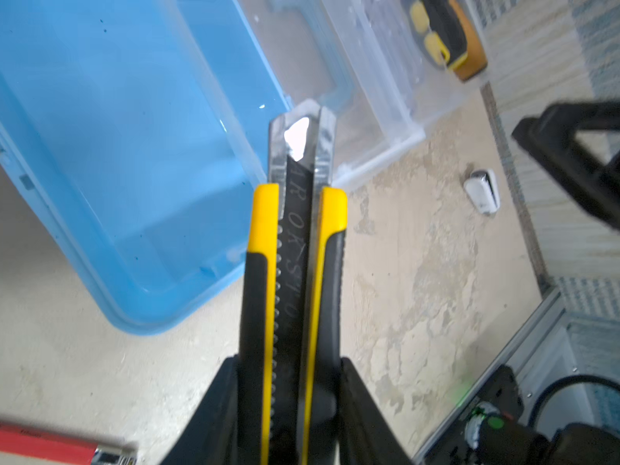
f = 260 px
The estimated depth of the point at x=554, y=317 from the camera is 50.5 centimetres.
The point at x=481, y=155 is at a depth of 43.4 centimetres.
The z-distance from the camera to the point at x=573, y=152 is 12.9 centimetres.
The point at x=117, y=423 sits 17.8 centimetres from the camera.
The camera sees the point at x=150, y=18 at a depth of 20.3 centimetres.
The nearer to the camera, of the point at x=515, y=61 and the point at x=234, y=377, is the point at x=234, y=377.
